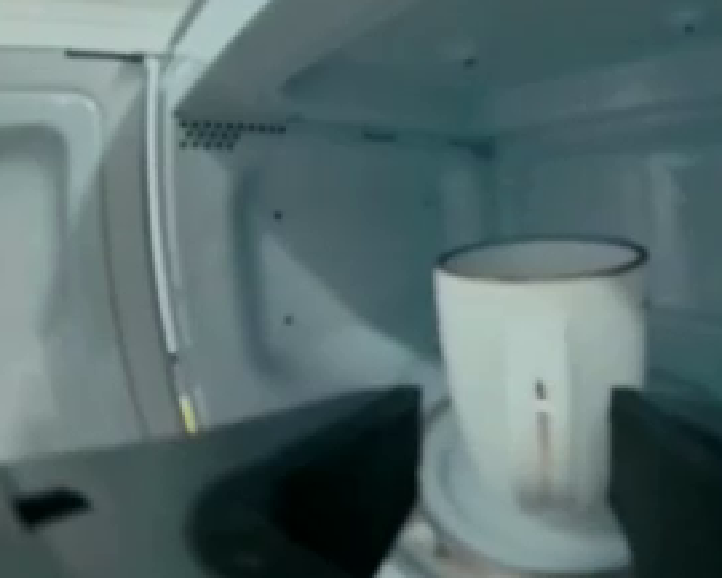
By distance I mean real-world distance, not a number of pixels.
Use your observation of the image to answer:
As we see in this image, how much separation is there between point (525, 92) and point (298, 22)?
213 mm

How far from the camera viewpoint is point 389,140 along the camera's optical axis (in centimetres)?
27.6

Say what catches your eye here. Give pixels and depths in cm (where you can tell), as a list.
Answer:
- cup [541,367]: 11.2 cm
- turntable [506,563]

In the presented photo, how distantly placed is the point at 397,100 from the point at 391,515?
23.2cm

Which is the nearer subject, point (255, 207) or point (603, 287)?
point (603, 287)

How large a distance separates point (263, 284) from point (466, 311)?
14.6cm

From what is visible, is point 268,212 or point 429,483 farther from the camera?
point 268,212

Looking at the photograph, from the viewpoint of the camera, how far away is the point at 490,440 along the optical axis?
0.434ft

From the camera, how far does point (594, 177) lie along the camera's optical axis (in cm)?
27.1

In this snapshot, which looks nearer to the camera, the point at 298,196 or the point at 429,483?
the point at 429,483

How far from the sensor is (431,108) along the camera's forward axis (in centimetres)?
26.7

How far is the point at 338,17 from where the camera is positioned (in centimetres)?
9.6

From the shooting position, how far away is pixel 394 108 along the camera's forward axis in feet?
0.814

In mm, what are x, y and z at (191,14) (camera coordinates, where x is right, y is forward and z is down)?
(-78, 148, -106)

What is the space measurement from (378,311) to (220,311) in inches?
4.38

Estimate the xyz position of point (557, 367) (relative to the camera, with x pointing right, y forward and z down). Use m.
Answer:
(0.056, 0.110, 0.025)

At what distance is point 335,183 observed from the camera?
260 millimetres

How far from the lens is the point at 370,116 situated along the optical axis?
0.799ft
